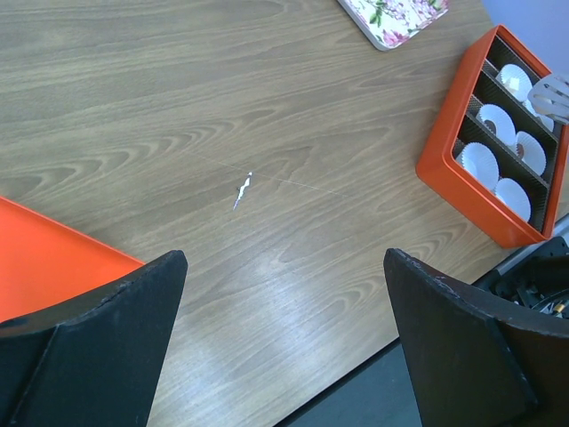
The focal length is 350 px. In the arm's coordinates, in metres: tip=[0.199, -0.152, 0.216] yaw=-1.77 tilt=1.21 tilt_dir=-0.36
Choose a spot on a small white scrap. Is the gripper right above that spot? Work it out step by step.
Small white scrap: pixel (247, 181)
Where the gripper would land: (205, 293)
Gap right in the picture ≈ 0.038 m
Gap up in the picture ≈ 0.120 m
Picture right, in the arm's axes = (cos(yaw), sin(yaw)) = (cos(-1.77), sin(-1.77)) = (-0.198, -0.980)
Picture up, in the arm's axes = (-sin(yaw), cos(yaw)) = (0.980, -0.198)
Move = gap right · picture right + gap up · picture up = 0.038 · (-0.198, -0.980) + 0.120 · (0.980, -0.198) = (0.110, -0.061) m
Target = tip + move = (0.199, -0.152) + (0.110, -0.061) = (0.309, -0.213) m
Length of the move = √(0.110² + (-0.061)²) = 0.126 m
Lined up (within 0.02 m)? 0.126 ≥ 0.02, so no
